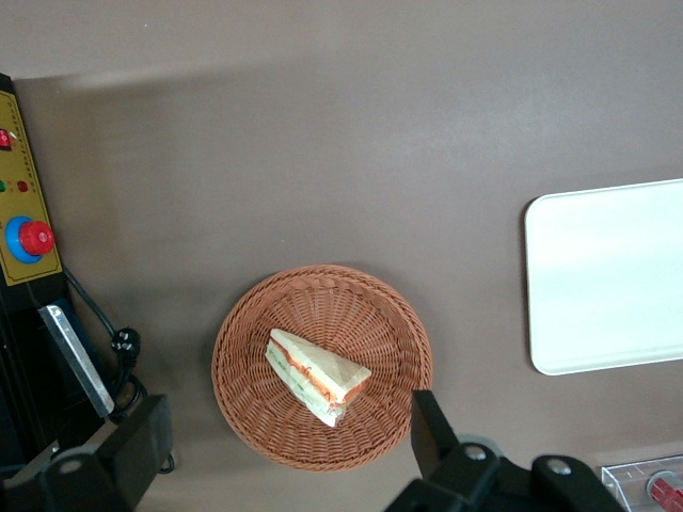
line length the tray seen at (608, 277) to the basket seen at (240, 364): 21.2 inches
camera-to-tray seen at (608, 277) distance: 23.3 inches
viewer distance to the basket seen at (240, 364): 22.7 inches
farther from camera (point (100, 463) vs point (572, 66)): Point (572, 66)
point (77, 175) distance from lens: 21.7 inches
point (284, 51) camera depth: 21.0 inches
